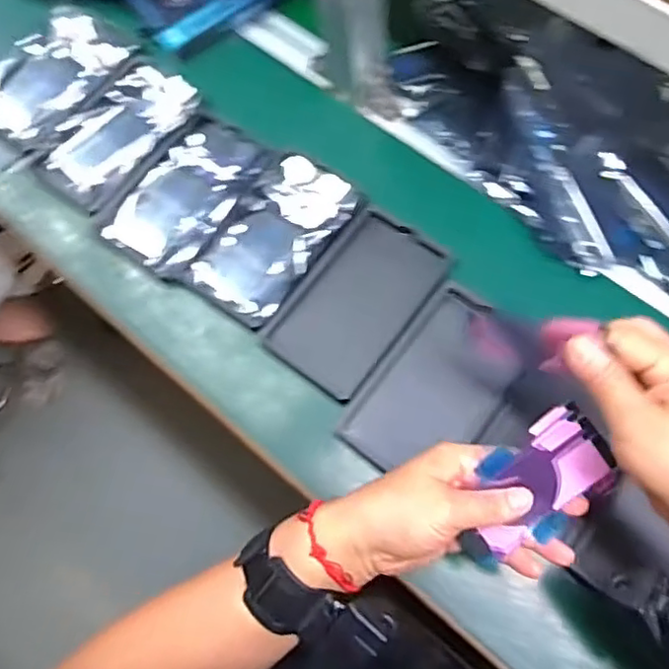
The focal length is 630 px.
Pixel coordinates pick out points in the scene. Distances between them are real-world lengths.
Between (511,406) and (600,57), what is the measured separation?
32.1cm

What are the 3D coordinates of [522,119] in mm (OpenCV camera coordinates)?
(160, -182, 523)

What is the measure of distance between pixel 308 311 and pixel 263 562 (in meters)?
0.21

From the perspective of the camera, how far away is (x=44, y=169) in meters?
0.58

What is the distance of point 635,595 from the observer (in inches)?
13.97

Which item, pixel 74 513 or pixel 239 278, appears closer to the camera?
pixel 239 278

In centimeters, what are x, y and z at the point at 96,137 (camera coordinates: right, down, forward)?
(-22.8, -19.0, 60.9)

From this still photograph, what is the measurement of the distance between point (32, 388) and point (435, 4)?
1.02m

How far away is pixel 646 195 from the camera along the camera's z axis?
514 mm

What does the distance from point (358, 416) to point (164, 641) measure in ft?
0.66

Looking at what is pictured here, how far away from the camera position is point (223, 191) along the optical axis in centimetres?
57.6

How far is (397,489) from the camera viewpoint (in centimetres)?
37.0

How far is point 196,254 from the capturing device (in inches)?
21.55

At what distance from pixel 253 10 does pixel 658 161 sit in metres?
0.43

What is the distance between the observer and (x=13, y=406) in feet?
4.00

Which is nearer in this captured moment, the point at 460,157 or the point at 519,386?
the point at 519,386

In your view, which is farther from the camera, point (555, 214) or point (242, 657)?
point (555, 214)

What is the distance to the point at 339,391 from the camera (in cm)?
50.1

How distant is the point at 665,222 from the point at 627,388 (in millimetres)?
241

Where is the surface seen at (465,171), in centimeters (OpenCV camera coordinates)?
(11.9, -14.8, 55.9)

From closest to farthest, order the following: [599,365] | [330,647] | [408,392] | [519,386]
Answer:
[599,365], [330,647], [519,386], [408,392]

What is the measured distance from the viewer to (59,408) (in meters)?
1.27

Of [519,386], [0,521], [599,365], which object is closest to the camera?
[599,365]
